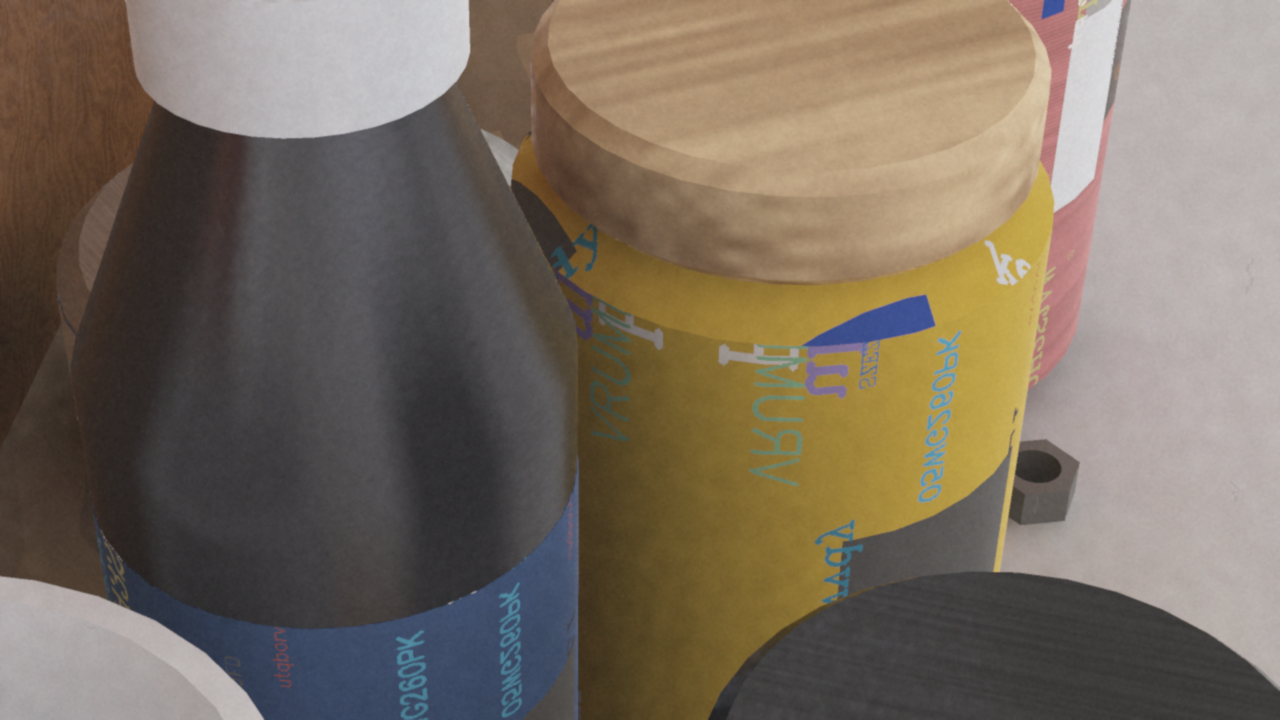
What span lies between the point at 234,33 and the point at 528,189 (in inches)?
3.46

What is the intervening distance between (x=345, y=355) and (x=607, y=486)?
0.08 m

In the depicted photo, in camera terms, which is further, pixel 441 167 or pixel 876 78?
pixel 876 78

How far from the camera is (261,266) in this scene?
0.664 ft

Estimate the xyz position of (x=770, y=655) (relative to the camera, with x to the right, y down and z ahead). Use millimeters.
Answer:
(12, 26, 204)

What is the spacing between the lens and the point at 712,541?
274 millimetres

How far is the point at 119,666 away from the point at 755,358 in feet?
0.27

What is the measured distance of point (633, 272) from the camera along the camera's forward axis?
10.25 inches

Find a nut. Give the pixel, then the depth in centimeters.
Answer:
(1046,486), 36.6 centimeters

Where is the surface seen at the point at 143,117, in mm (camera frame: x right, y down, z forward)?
(-96, -47, 448)

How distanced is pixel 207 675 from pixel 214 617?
0.02 metres

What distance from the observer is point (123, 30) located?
430 mm

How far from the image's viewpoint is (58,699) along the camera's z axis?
217mm

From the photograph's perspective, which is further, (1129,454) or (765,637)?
(1129,454)

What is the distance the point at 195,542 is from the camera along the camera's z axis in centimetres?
21.4

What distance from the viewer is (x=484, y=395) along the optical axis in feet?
0.70

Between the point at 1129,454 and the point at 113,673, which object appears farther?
the point at 1129,454

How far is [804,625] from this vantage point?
0.21 meters
